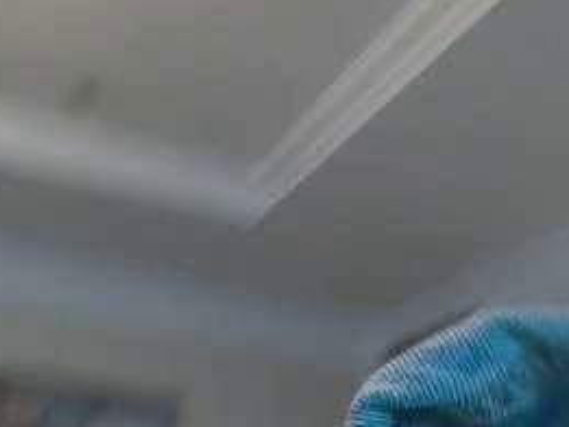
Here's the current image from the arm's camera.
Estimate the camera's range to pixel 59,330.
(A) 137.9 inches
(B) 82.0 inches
A

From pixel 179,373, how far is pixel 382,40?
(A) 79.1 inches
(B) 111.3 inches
A

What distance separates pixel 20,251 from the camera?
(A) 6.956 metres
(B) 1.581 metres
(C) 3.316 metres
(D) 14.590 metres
C

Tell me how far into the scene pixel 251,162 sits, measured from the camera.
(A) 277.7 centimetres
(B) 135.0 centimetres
A

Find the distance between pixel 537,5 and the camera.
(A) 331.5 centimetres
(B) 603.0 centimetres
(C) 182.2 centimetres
C

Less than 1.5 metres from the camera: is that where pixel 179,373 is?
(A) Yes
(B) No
B

